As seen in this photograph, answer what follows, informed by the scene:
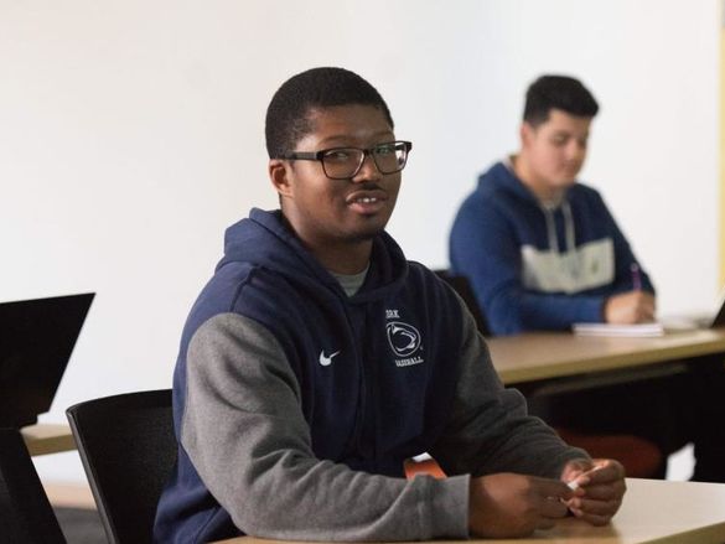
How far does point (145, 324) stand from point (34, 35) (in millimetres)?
1350

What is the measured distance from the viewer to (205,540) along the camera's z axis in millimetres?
2197

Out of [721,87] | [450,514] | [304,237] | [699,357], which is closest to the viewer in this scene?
[450,514]

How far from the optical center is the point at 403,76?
6674 mm

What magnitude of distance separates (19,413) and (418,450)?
4.19 ft

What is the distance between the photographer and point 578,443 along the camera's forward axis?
14.1ft

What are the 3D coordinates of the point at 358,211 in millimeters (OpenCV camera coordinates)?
(-5, -85, 2291)

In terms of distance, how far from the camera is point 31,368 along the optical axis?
3.41 metres

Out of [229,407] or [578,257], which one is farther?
[578,257]

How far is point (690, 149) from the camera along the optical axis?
5909 millimetres

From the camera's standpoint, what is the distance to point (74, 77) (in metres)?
7.01

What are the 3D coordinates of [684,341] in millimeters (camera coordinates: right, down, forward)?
(897, 193, 4550)

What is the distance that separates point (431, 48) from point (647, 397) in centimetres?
224

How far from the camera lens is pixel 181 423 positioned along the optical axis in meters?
2.18

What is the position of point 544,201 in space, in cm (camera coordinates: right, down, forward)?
(57, -22, 512)

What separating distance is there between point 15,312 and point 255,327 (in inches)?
48.3

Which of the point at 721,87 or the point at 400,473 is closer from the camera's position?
the point at 400,473

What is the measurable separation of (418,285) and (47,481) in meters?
5.08

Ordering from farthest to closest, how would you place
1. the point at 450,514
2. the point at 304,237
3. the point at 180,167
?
the point at 180,167 → the point at 304,237 → the point at 450,514

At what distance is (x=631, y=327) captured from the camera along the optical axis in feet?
15.6

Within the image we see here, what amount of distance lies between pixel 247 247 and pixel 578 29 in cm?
408

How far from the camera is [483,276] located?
490 centimetres
